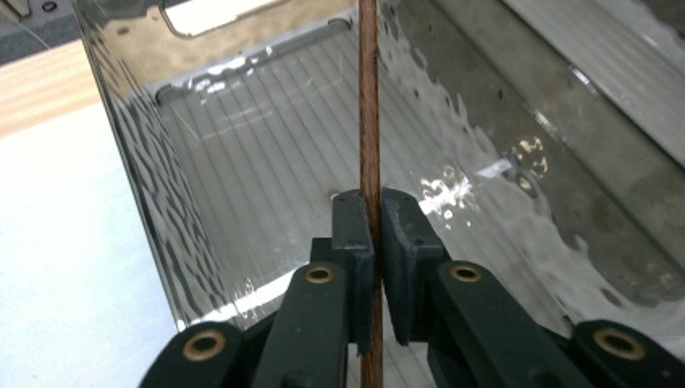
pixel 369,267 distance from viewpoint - 0.07 metres
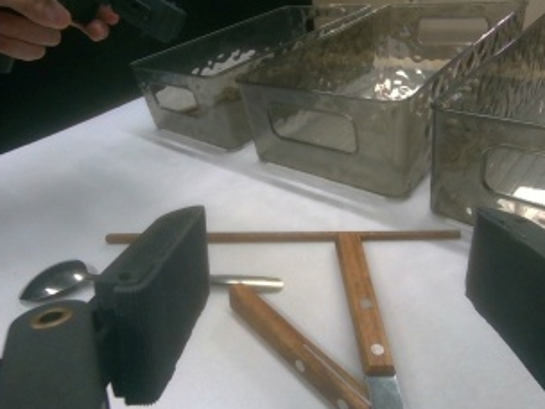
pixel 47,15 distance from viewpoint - 0.29 metres
